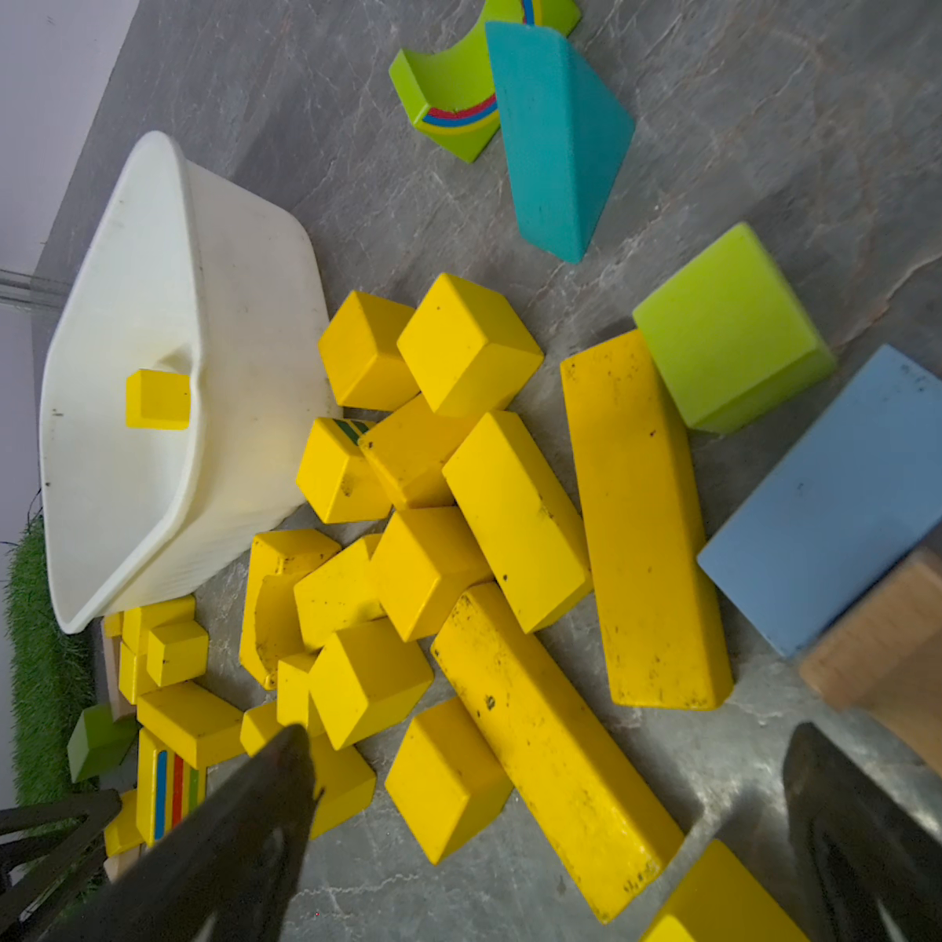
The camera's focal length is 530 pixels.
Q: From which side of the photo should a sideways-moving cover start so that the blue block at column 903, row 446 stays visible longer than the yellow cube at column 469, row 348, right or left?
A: left
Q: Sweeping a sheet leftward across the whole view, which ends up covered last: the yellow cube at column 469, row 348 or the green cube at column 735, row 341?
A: the yellow cube
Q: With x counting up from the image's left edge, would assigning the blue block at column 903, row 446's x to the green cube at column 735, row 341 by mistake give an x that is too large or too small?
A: too large
